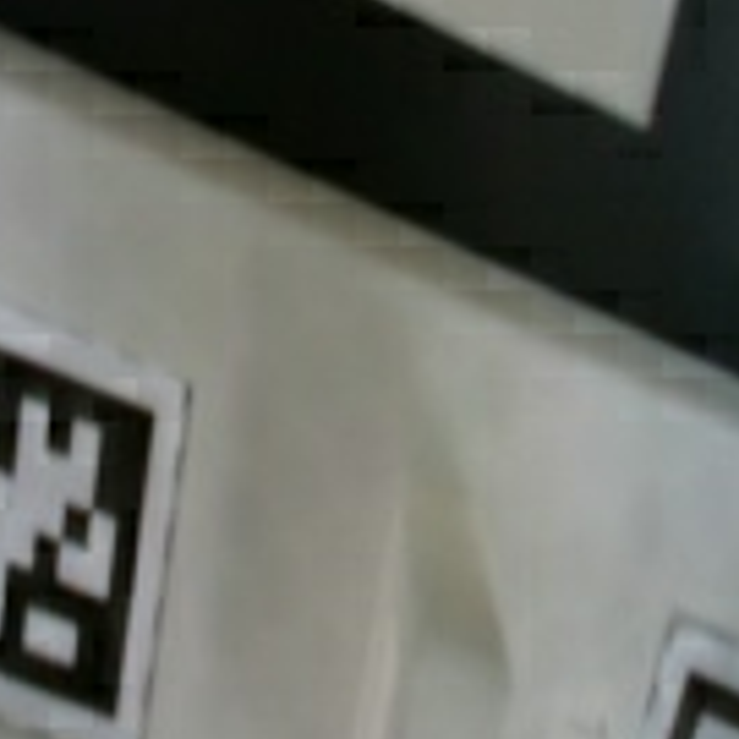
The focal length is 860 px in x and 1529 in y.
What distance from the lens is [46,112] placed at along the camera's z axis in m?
0.07

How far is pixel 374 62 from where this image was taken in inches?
3.41

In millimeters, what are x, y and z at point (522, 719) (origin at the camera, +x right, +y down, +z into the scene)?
(15, 19, 87)

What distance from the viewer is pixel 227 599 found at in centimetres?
8.3

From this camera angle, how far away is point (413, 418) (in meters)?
0.08

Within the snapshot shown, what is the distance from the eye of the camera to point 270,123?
0.287 feet

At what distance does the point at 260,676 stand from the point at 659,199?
0.05 meters

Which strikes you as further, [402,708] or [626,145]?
[626,145]

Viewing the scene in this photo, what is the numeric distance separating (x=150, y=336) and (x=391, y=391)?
0.02 m

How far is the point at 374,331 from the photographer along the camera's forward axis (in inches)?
3.07

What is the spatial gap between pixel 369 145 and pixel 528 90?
16mm

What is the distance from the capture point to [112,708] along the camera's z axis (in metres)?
0.09

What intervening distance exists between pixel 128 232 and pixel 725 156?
0.197ft

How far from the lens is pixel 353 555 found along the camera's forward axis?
0.270 ft

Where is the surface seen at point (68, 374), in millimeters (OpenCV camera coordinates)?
(-27, 0, 77)

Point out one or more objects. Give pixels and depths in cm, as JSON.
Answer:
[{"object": "cabinet slab", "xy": [358, 435], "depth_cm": 8.0}]

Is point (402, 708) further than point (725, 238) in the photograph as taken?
No
